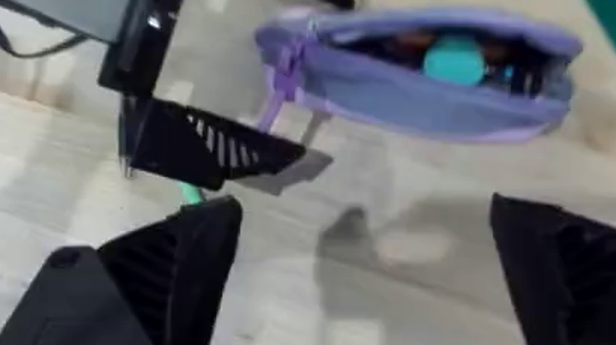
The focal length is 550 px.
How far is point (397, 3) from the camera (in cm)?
43.0
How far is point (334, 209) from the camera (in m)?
0.419
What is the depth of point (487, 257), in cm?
40.8
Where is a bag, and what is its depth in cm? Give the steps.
Pixel: (335, 74)
Edge pixels: (269, 74), (565, 74)
Size in the image = 565 - 269 = 296 px
Actual size ≈ 19.8 cm
Depth = focal length × actual size / size in the image = 550 × 19.8 / 296 = 36.8 cm
